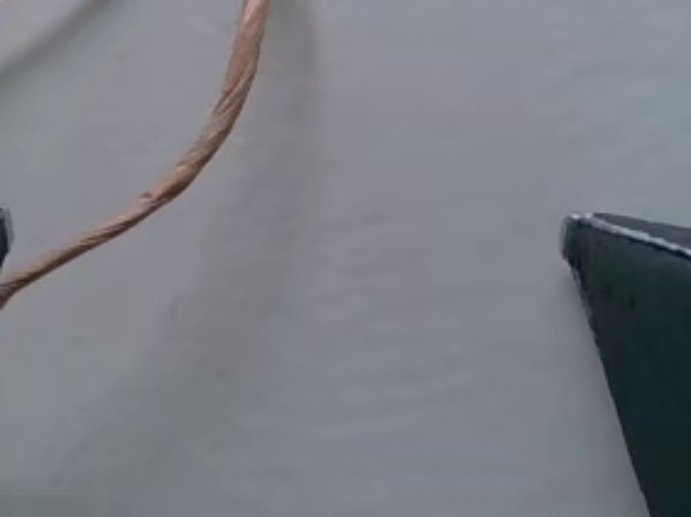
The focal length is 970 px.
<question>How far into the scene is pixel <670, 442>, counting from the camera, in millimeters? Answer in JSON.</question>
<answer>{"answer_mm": 91}</answer>
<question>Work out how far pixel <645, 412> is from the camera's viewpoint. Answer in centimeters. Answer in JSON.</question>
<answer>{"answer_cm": 9.4}</answer>
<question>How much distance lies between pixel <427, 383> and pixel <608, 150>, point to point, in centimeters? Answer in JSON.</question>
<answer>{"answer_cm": 3.4}</answer>
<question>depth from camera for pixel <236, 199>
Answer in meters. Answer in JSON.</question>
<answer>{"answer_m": 0.138}</answer>
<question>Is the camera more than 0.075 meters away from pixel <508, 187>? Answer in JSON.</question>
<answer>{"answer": true}</answer>
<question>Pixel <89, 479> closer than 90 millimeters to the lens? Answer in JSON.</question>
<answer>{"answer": false}</answer>
